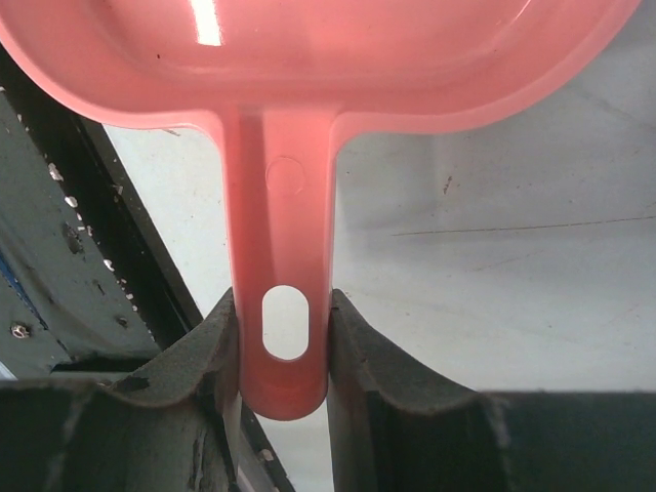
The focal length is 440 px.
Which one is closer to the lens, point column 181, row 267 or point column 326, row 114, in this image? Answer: Point column 326, row 114
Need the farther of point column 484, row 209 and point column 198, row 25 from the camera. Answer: Point column 484, row 209
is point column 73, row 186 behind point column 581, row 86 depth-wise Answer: Yes
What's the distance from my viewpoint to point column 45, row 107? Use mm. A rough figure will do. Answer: Around 152 millimeters
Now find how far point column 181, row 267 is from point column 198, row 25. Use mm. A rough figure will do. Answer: Around 102 millimeters
